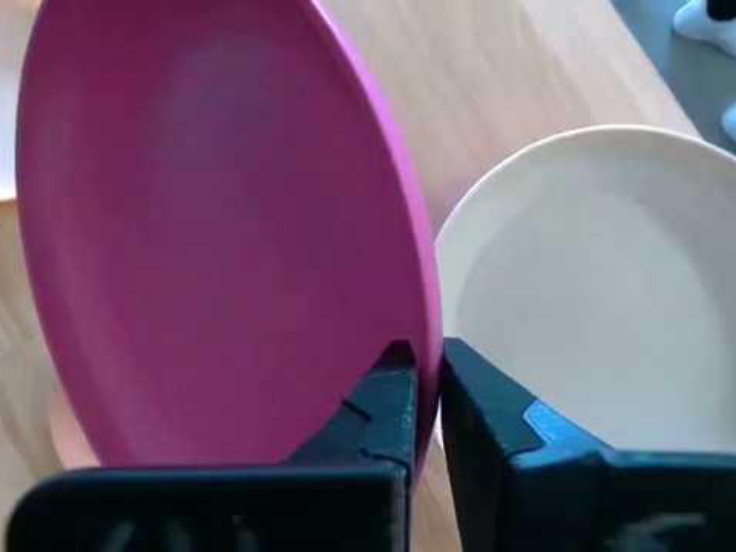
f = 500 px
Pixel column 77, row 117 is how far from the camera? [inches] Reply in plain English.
In this image, the depth of pixel column 77, row 117 is roughly 6.7 inches.
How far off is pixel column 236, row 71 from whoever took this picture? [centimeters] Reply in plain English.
Along the camera's viewing axis, pixel column 236, row 71 is 13.4 centimeters out.
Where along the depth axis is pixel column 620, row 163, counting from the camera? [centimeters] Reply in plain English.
Pixel column 620, row 163 appears at a camera distance of 24.5 centimeters.
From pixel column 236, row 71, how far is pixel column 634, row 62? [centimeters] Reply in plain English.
Measured point to point, pixel column 236, row 71 and pixel column 634, row 62 are 25.1 centimeters apart.
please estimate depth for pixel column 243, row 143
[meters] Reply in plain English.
From where the picture was taken, pixel column 243, row 143 is about 0.141 meters away.
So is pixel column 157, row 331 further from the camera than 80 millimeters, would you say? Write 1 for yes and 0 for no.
1
